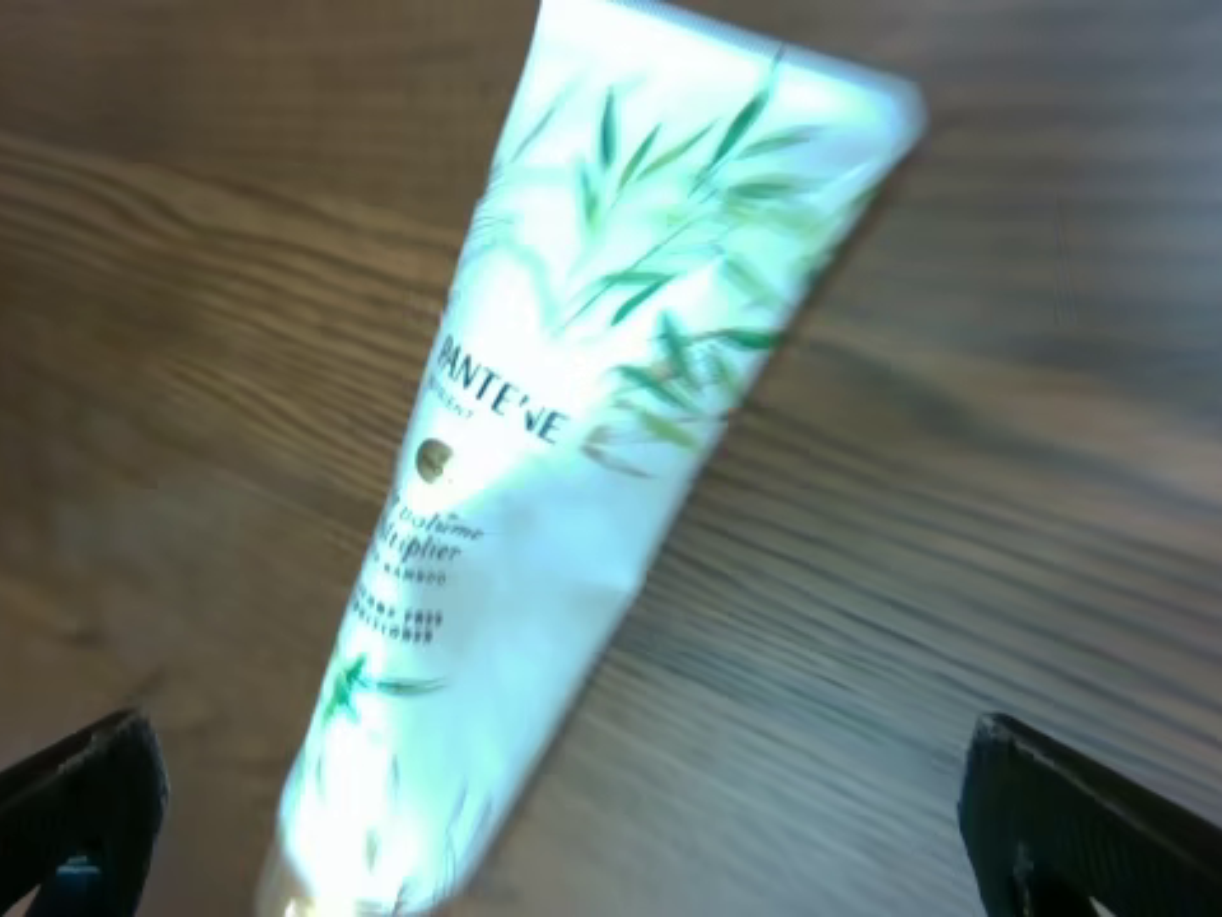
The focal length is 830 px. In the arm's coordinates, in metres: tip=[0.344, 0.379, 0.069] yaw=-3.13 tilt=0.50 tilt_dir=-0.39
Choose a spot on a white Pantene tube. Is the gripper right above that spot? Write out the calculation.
White Pantene tube: at (703, 143)
Spot straight below the gripper: (741, 548)
Offset right in the picture ≈ -0.004 m
Offset up in the picture ≈ 0.073 m
Picture right, in the arm's axes = (cos(yaw), sin(yaw)) = (cos(-3.13), sin(-3.13)) = (-1.000, -0.012)
Picture up, in the arm's axes = (-sin(yaw), cos(yaw)) = (0.012, -1.000)
Move = offset right × picture right + offset up × picture up = -0.004 × (-1.000, -0.012) + 0.073 × (0.012, -1.000) = (0.005, -0.073) m
Goal = tip + move = (0.344, 0.379) + (0.005, -0.073) = (0.349, 0.306) m
Length of the move = √(0.005² + (-0.073)²) = 0.073 m
Lined up (within 0.02 m)? 0.073 ≥ 0.02, so no
